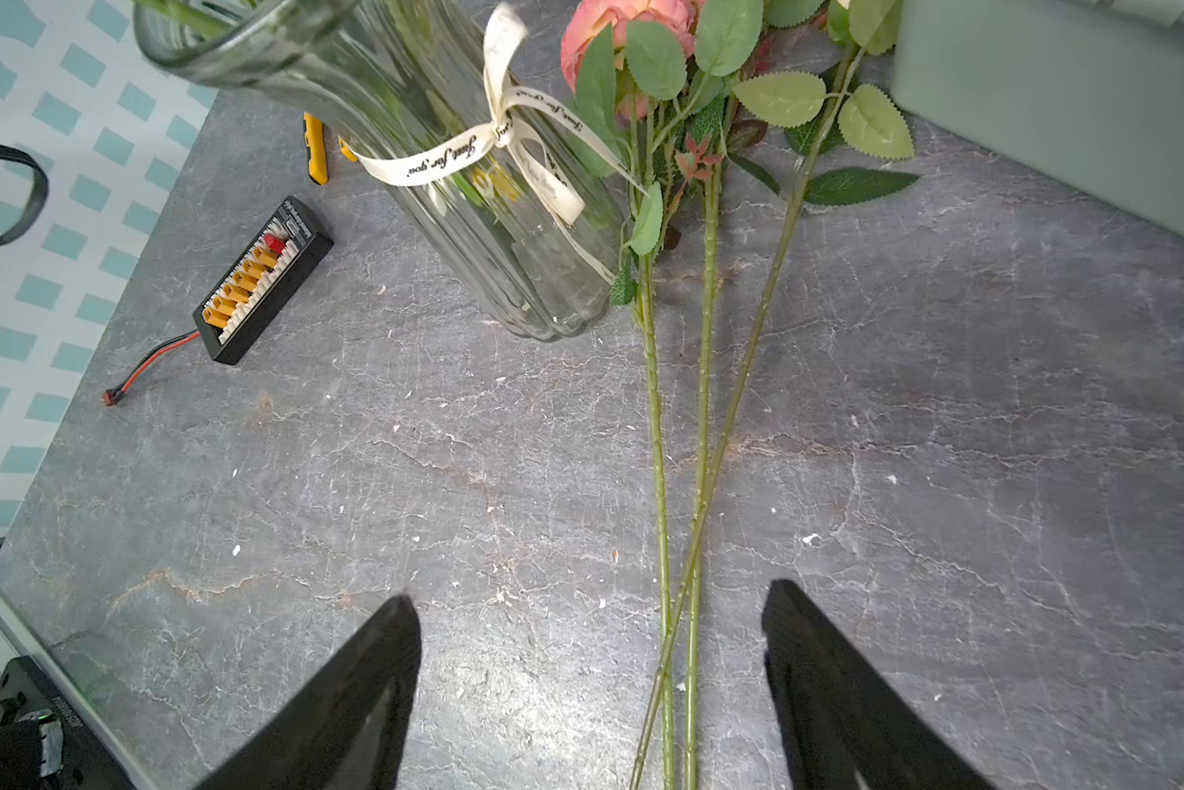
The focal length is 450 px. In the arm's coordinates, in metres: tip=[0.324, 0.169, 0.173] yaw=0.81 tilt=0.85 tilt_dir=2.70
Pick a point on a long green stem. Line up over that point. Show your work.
Long green stem: pixel (851, 56)
Going straight down, the gripper lands at: (680, 581)
Offset right in the picture ≈ 0.116 m
Offset up in the picture ≈ 0.270 m
Picture right, in the arm's axes = (cos(yaw), sin(yaw)) = (cos(0.81), sin(0.81)) = (0.689, 0.724)
Picture up, in the arm's axes = (-sin(yaw), cos(yaw)) = (-0.724, 0.689)
Move = offset right × picture right + offset up × picture up = 0.116 × (0.689, 0.724) + 0.270 × (-0.724, 0.689) = (-0.116, 0.270) m
Goal = tip + move = (0.324, 0.169) + (-0.116, 0.270) = (0.208, 0.439) m
Distance to move = √((-0.116)² + 0.270²) = 0.294 m
Lined up to begin with (within 0.02 m)? 0.294 ≥ 0.02, so no
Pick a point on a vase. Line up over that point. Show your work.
Vase: pixel (366, 53)
Going straight down, the gripper lands at: (680, 581)
Offset right in the picture ≈ -0.058 m
Offset up in the picture ≈ 0.141 m
Picture right, in the arm's axes = (cos(yaw), sin(yaw)) = (cos(0.81), sin(0.81)) = (0.689, 0.724)
Picture up, in the arm's axes = (-sin(yaw), cos(yaw)) = (-0.724, 0.689)
Move = offset right × picture right + offset up × picture up = -0.058 × (0.689, 0.724) + 0.141 × (-0.724, 0.689) = (-0.142, 0.055) m
Goal = tip + move = (0.324, 0.169) + (-0.142, 0.055) = (0.182, 0.224) m
Distance to move = √((-0.142)² + 0.055²) = 0.152 m
Lined up to begin with (within 0.02 m)? 0.152 ≥ 0.02, so no
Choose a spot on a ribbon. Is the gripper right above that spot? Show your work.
Ribbon: pixel (411, 171)
Going straight down, the gripper lands at: (680, 581)
Offset right in the picture ≈ -0.074 m
Offset up in the picture ≈ 0.138 m
Picture right, in the arm's axes = (cos(yaw), sin(yaw)) = (cos(0.81), sin(0.81)) = (0.689, 0.724)
Picture up, in the arm's axes = (-sin(yaw), cos(yaw)) = (-0.724, 0.689)
Move = offset right × picture right + offset up × picture up = -0.074 × (0.689, 0.724) + 0.138 × (-0.724, 0.689) = (-0.151, 0.042) m
Goal = tip + move = (0.324, 0.169) + (-0.151, 0.042) = (0.173, 0.211) m
Distance to move = √((-0.151)² + 0.042²) = 0.157 m
Lined up (within 0.02 m)? 0.157 ≥ 0.02, so no
